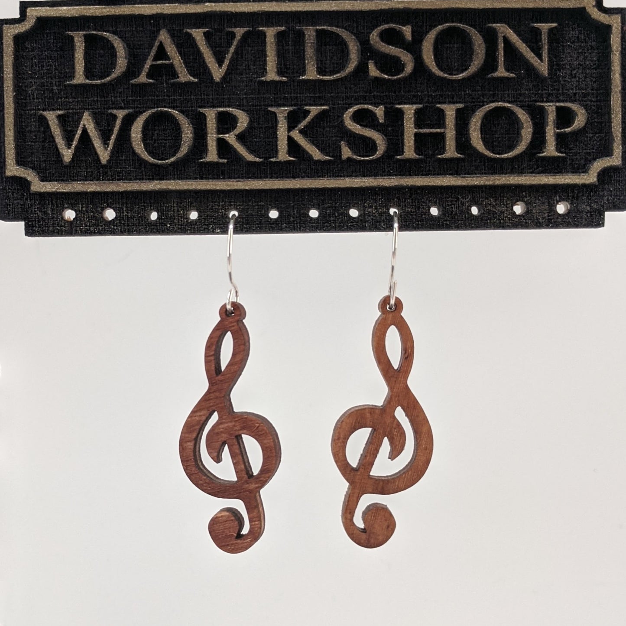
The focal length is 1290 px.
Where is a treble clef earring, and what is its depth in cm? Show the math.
Position in the image: (229, 431)
Edge pixels: (231, 213), (234, 551)
Size in the image = sqrt((234 - 231)**2 + (551 - 213)**2) = 338 px
Real size ~ 5.6 cm
Distance from the camera = focal length * real size / size in the image = 1290 * 5.6 / 338 = 21.4 cm
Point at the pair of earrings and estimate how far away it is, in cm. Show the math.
Position in the image: (269, 437)
Edge pixels: (181, 458), (419, 405)
Size in the image = sqrt((419 - 181)**2 + (458 - 405)**2) = 244 px
Real size ~ 4.0 cm
Distance from the camera = focal length * real size / size in the image = 1290 * 4.0 / 244 = 21.1 cm
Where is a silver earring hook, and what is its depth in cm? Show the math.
Position in the image: (230, 266)
Edge pixels: (231, 211), (231, 313)
Size in the image = 313 - 211 = 102 px
Real size ~ 1.7 cm
Distance from the camera = focal length * real size / size in the image = 1290 * 1.7 / 102 = 21.5 cm
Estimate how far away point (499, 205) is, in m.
0.220
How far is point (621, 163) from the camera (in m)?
0.219
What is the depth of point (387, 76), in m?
0.217
